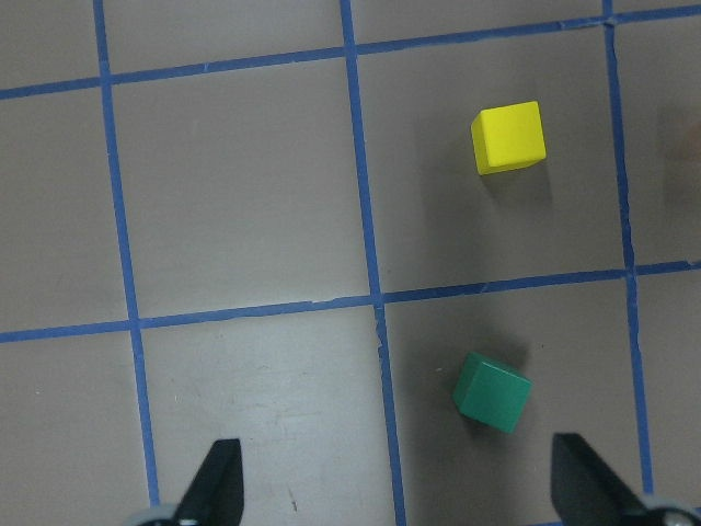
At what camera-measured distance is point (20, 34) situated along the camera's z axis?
488mm

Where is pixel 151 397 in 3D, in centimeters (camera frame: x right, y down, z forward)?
(-19.7, 12.9, 49.5)

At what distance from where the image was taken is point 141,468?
498 mm

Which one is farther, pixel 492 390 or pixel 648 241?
pixel 648 241

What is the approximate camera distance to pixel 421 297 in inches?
19.08

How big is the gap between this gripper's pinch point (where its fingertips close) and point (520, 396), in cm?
30.9

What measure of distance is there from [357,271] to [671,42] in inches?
14.29

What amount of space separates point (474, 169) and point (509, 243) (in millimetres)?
78

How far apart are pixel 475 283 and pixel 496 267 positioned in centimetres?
2.4

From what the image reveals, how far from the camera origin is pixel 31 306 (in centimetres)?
49.6

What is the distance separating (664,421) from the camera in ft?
1.583

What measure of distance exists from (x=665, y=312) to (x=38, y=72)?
64.2 cm

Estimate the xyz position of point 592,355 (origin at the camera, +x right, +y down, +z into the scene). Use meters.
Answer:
(0.227, 0.086, 0.482)

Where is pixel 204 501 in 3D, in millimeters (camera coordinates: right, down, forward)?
(-33, 53, 113)

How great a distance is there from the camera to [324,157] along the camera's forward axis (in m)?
0.483

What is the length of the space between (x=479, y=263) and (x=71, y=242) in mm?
393

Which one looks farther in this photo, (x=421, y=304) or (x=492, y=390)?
(x=421, y=304)

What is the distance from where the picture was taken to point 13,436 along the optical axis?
50.1cm

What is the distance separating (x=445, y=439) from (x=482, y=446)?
3.6 centimetres

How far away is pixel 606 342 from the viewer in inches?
18.96

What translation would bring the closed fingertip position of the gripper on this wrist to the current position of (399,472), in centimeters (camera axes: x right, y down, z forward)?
(3.2, 14.3, 33.1)

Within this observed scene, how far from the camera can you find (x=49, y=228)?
1.616 ft

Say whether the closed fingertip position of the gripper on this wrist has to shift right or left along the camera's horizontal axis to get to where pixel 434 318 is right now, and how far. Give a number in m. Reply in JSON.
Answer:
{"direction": "right", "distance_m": 0.065}

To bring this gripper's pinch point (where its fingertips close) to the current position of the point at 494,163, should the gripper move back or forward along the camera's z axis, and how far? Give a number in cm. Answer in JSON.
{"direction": "forward", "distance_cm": 27.0}
